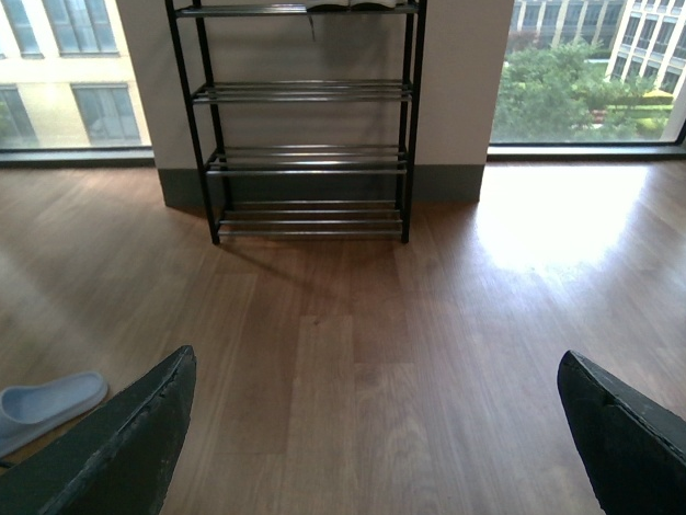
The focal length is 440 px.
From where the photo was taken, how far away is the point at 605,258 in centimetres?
105.7

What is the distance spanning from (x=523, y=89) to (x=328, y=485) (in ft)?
4.936

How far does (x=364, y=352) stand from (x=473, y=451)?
25.2 cm

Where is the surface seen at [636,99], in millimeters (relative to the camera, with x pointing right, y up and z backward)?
(1062, 574, -1575)

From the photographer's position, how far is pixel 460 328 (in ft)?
2.776

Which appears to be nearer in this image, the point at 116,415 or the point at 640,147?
the point at 116,415

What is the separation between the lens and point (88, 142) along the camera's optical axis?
1581 millimetres

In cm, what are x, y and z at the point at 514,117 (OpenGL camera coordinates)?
(63.8, 52.0, -162.4)

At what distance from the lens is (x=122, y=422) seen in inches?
2.79

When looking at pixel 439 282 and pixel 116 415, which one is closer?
pixel 116 415

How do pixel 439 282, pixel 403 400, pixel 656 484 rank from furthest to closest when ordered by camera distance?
pixel 439 282 > pixel 403 400 > pixel 656 484

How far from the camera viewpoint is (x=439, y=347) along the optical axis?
0.800 meters

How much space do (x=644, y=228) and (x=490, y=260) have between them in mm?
498

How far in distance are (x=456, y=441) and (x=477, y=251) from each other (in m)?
0.562

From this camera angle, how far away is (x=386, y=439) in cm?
64.1

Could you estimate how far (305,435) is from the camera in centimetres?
64.8

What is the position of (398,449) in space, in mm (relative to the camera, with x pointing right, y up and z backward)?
(80, -279, -627)

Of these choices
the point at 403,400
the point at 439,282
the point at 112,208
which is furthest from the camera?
the point at 112,208

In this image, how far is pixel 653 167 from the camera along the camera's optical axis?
1.595 meters

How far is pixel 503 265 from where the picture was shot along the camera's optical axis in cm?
103.4

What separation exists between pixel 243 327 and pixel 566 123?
143.6 cm

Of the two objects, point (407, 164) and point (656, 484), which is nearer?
point (656, 484)
